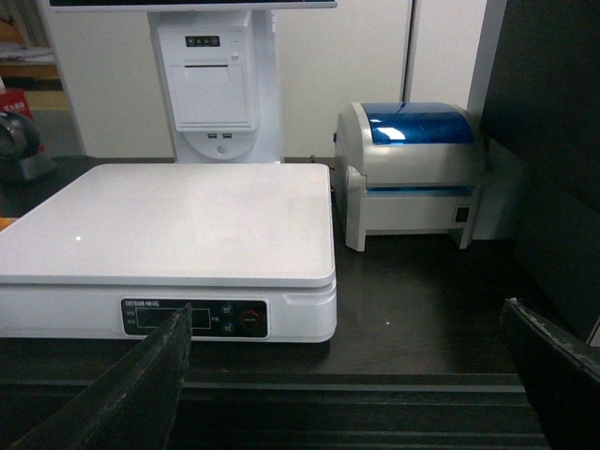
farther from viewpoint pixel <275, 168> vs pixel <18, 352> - pixel <275, 168>
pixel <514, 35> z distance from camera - 0.386 m
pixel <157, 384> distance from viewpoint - 0.082 m
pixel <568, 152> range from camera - 0.306 m
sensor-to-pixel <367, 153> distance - 0.457 m
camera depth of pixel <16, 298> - 0.346 m
